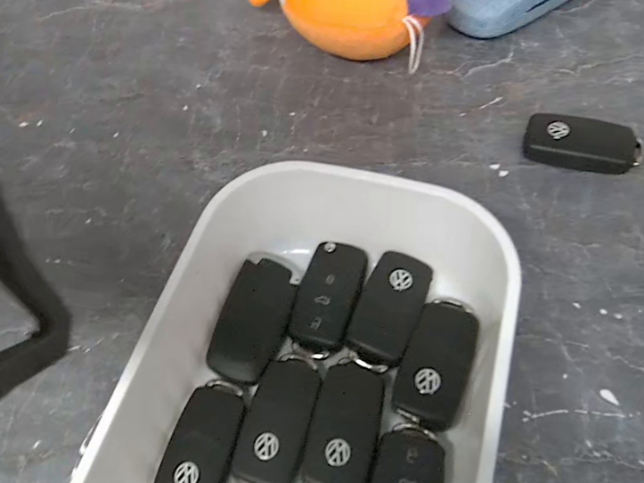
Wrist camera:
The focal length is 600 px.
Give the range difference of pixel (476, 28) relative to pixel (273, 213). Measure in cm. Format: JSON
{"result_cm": 10.6}

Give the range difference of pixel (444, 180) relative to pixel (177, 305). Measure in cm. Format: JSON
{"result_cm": 10.6}

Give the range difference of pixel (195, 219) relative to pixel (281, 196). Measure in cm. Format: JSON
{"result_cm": 5.7}

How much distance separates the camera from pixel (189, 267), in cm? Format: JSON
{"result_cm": 30.9}

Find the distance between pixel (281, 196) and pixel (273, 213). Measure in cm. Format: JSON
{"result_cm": 1.3}

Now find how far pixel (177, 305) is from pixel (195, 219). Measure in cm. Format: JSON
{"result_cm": 11.4}

